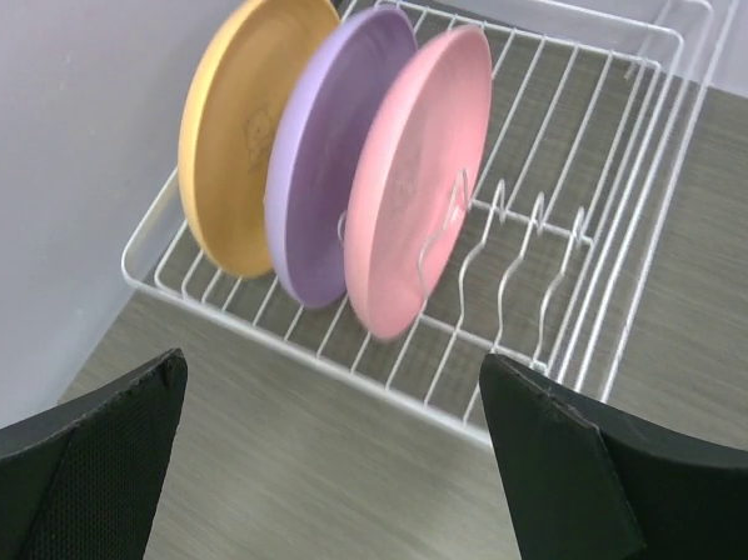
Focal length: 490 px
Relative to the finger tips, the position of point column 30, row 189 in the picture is higher.
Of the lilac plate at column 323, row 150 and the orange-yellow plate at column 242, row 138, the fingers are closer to the lilac plate.
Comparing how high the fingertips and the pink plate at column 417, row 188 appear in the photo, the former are lower.
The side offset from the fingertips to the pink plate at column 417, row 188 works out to 0.049 m right.
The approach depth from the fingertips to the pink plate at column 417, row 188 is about 0.180 m.
